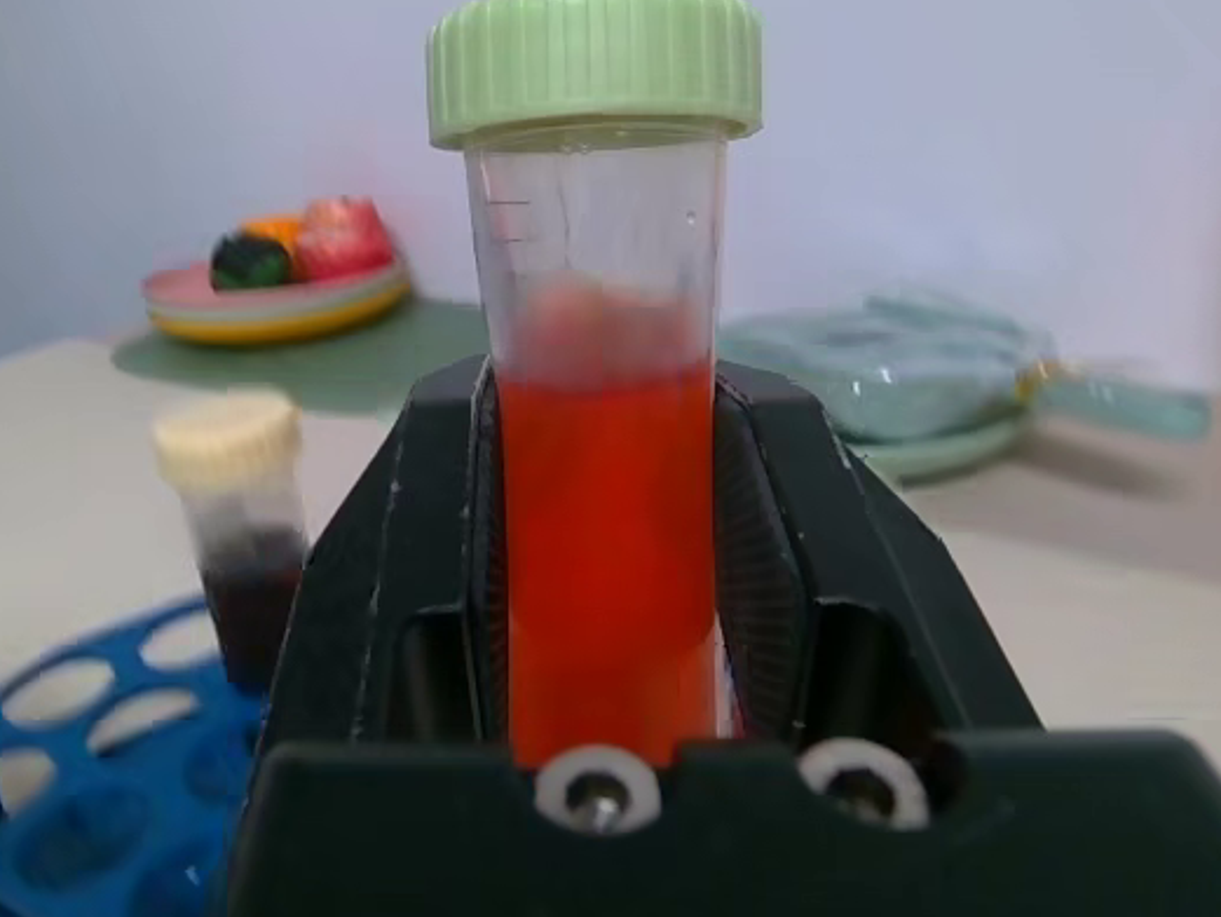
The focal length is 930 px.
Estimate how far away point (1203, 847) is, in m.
0.053
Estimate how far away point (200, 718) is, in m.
0.221
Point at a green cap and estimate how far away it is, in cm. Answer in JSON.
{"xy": [577, 48], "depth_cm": 7.2}
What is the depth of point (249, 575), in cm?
22.3
